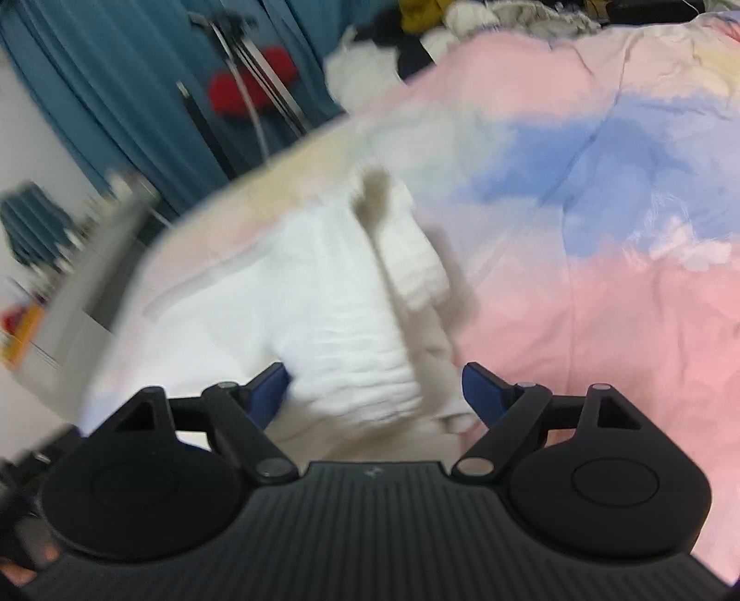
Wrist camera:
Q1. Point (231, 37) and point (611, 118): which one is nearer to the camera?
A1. point (611, 118)

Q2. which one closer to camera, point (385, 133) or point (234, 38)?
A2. point (385, 133)

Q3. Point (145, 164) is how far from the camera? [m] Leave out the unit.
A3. 1.539

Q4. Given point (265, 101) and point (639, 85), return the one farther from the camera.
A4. point (265, 101)

